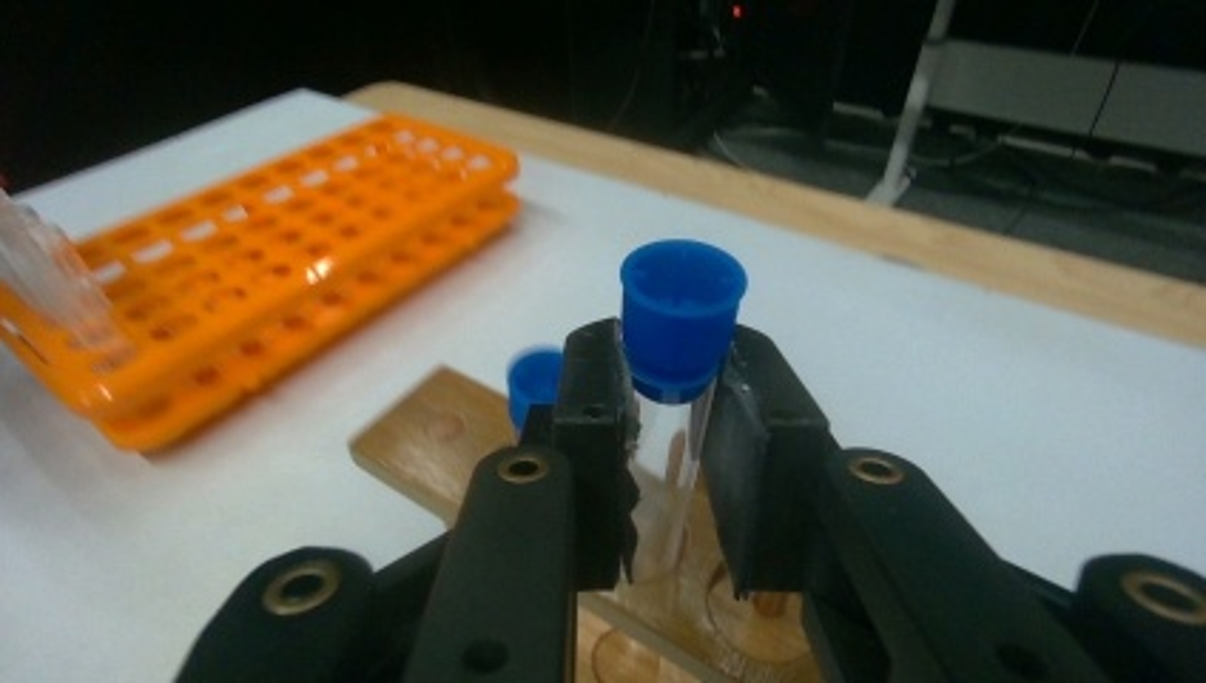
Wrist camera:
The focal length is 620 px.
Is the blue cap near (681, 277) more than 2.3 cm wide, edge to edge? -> nope
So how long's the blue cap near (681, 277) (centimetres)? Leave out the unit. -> 1.9
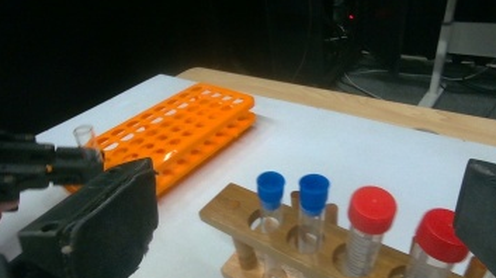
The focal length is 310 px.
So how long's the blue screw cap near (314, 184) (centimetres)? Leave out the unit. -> 2.2
